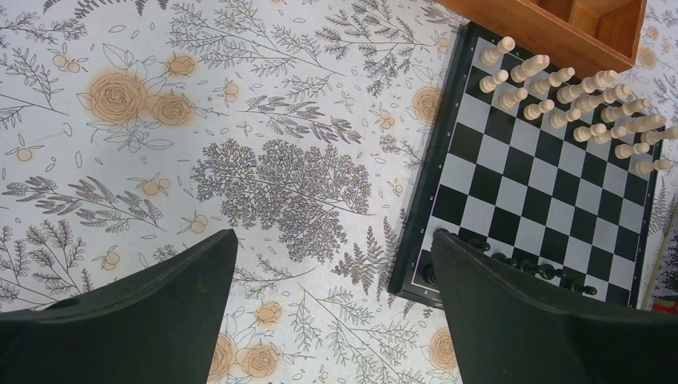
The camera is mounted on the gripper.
the board at (524, 188) left/right from fingers: 0.187 m to the right
end effector to the board at (524, 188) axial: 0.146 m
